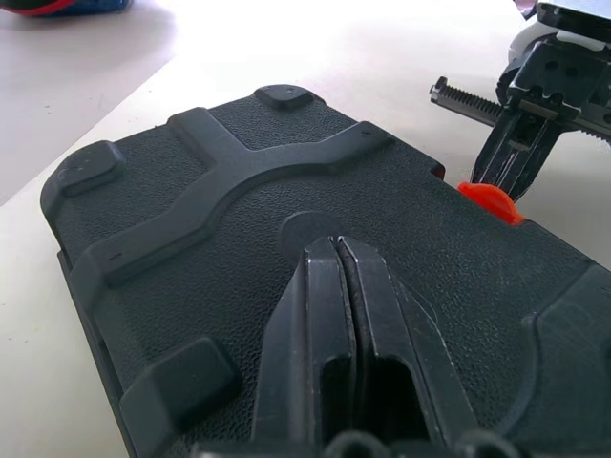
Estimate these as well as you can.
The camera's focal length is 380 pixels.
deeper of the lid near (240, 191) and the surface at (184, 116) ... surface at (184, 116)
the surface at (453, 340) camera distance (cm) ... 9.8
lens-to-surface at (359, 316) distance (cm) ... 6.4
